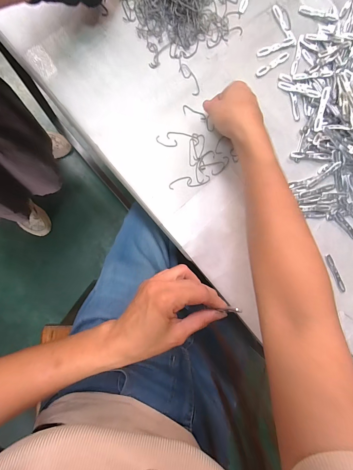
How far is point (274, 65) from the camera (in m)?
0.400
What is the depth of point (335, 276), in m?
0.410
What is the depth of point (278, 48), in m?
0.400
